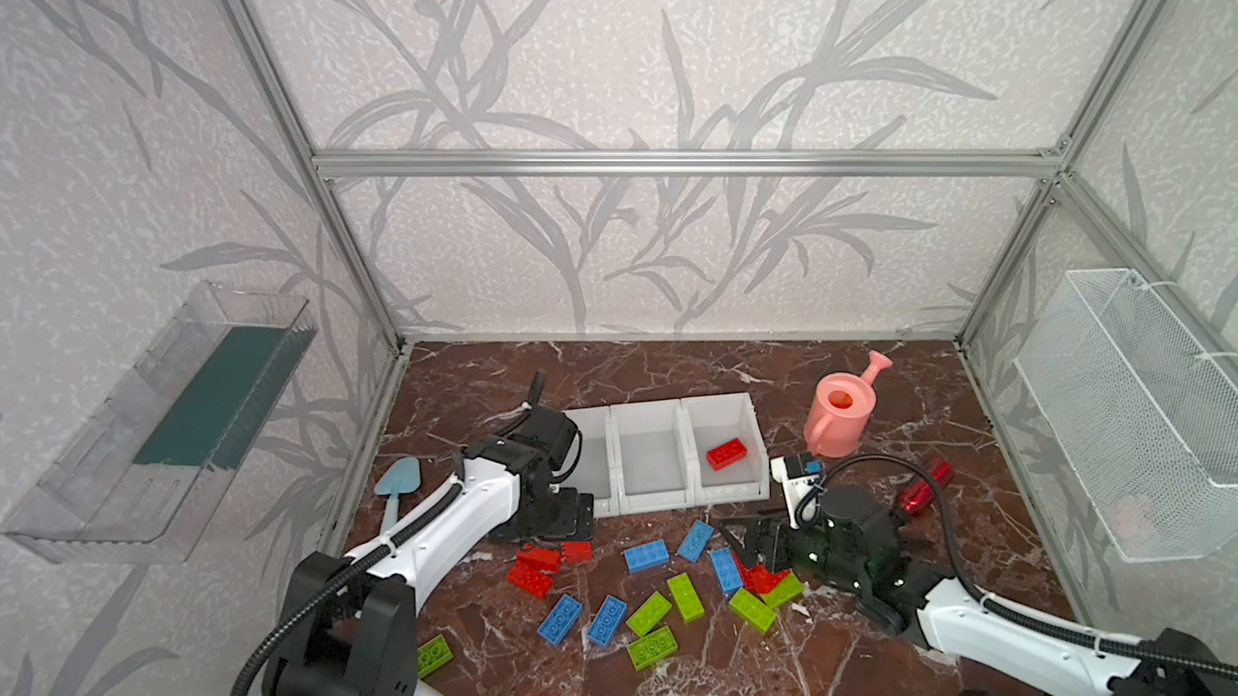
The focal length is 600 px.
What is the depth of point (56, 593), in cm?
57.6
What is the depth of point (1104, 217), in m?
0.880
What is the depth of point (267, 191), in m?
0.887
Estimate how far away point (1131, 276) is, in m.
0.810
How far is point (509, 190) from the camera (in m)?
1.019
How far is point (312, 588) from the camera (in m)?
0.443
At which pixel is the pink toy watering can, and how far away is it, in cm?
(837, 419), 97.2 cm
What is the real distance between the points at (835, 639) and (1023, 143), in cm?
82.2
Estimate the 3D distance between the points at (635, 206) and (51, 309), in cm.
75.8
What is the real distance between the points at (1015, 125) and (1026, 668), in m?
0.813
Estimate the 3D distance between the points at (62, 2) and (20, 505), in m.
0.477
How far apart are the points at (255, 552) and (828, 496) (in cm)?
79.9
